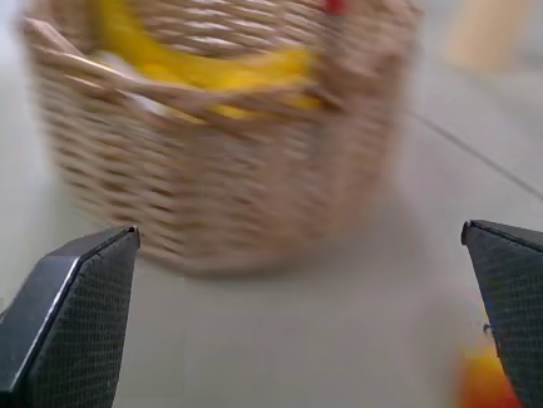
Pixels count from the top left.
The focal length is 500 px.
Of the two, the surface at (315, 227) and the surface at (449, 150), the farther is the surface at (449, 150).
From the lens, the surface at (281, 139) is about 18 cm away.
Of the surface at (108, 165) and the surface at (94, 252), the more remote from the camera is the surface at (108, 165).
The segment joining the surface at (449, 150) and the surface at (281, 139) has a length of 21 cm.
The camera sees the surface at (261, 232) at a depth of 21 cm.
From the lens, the surface at (118, 137) is about 19 cm away.
Straight-line distance, the surface at (118, 137) to the surface at (108, 165): 2 cm.
Going straight from the surface at (315, 227) to the surface at (261, 232) covers 3 cm.
